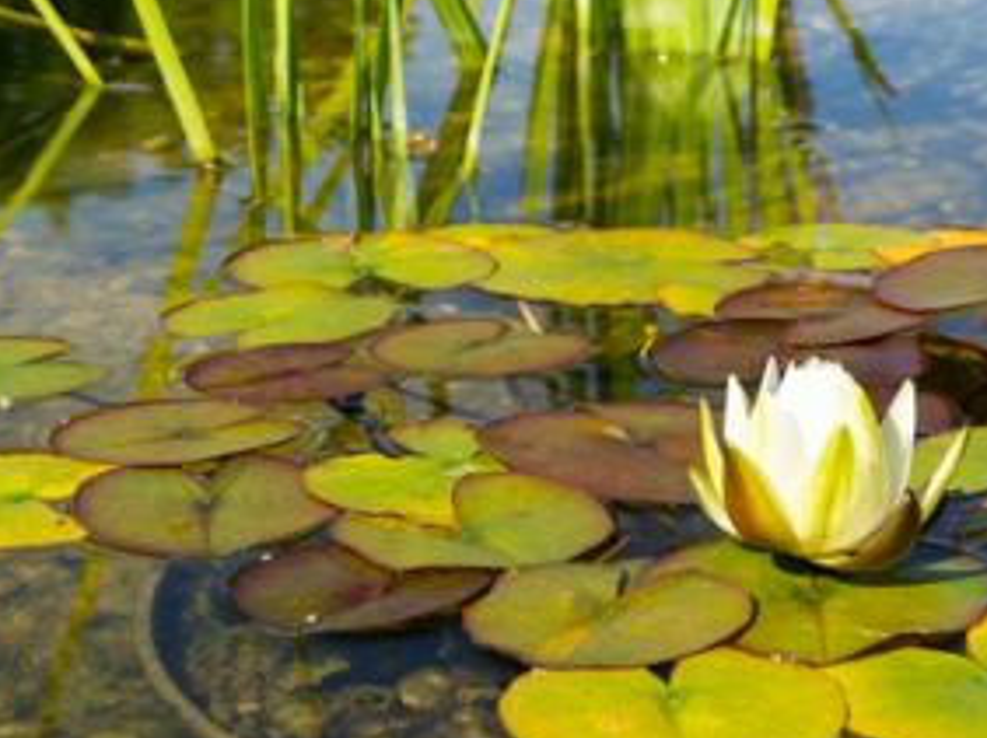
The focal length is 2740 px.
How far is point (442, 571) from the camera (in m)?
1.28
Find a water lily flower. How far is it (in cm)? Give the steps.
Location: (817, 470)
Opposite edges: (701, 438), (943, 501)
Size in pixels = sqrt((943 - 701)^2 + (501 - 438)^2) = 250 px
Real size ≈ 11.2 cm
Depth = focal length * real size / size in pixels = 2740 * 11.2 / 250 = 122.8 cm
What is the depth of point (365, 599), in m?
1.26
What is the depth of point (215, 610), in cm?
127.7
